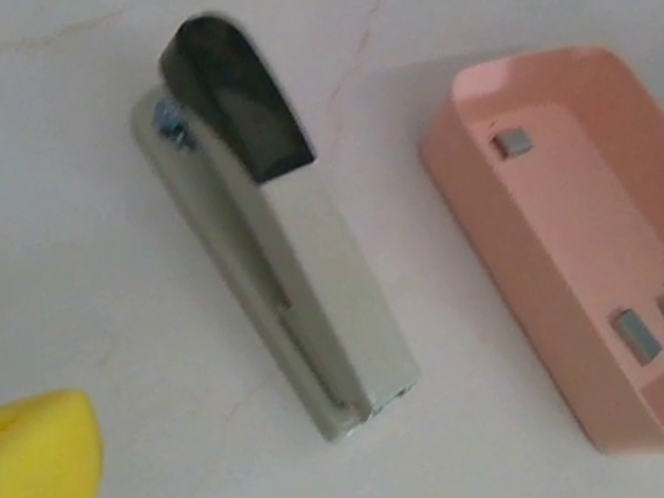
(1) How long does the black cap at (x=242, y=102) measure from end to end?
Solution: 6.0 centimeters
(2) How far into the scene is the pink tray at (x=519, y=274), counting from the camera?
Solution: 28.6 centimeters
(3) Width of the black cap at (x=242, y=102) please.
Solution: 2.7 centimeters
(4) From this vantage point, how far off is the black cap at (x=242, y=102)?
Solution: 22.7 centimeters
